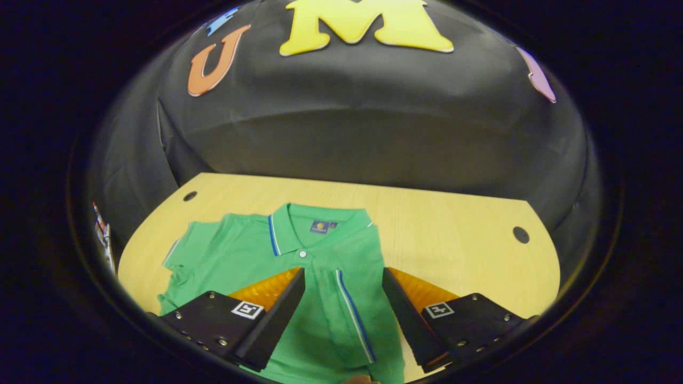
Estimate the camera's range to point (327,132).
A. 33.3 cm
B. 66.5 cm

A. 33.3 cm

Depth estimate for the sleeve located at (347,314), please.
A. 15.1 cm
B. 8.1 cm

A. 15.1 cm

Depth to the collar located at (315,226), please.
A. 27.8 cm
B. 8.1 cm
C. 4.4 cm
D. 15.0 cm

A. 27.8 cm

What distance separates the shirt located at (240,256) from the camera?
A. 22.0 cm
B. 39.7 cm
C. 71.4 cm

A. 22.0 cm

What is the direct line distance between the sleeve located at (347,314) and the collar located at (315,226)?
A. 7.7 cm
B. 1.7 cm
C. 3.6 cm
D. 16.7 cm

D. 16.7 cm

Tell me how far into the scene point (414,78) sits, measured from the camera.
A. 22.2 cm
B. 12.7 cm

A. 22.2 cm

